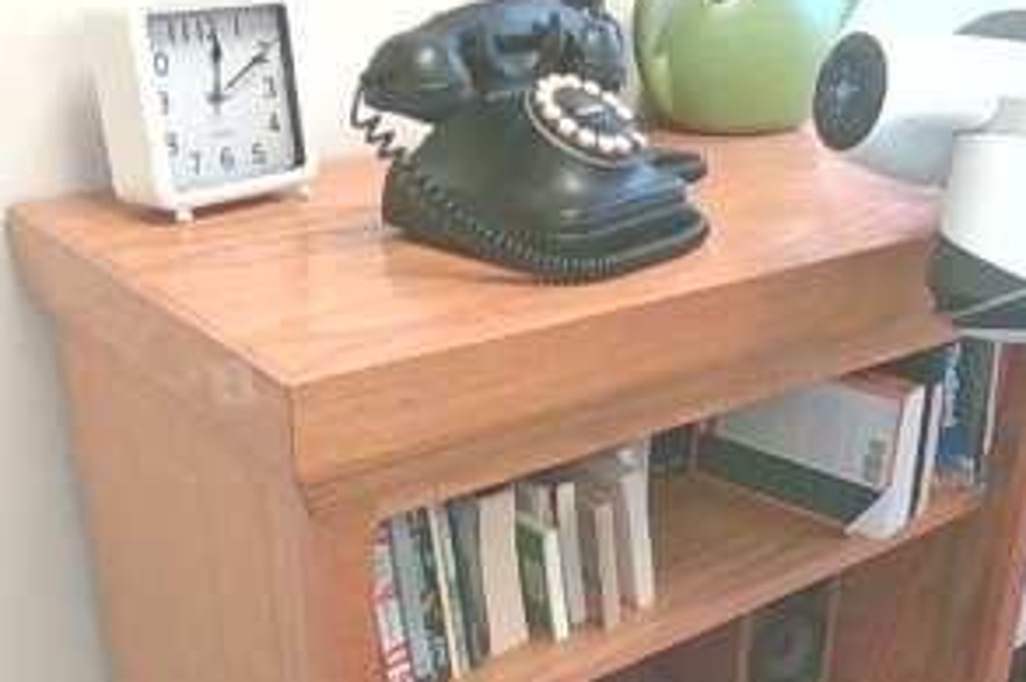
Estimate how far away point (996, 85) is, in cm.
76.8
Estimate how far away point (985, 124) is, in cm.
77.9
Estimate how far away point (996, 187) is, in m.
0.775
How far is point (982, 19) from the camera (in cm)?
79.5
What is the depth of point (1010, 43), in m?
0.767
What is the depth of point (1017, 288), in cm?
77.6
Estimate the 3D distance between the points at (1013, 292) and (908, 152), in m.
0.109
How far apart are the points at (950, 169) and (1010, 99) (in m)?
0.088
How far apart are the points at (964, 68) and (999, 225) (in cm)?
8.8
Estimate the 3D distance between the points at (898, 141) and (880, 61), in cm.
4.6
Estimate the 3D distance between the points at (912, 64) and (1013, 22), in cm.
5.8
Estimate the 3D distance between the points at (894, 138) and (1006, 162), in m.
0.067
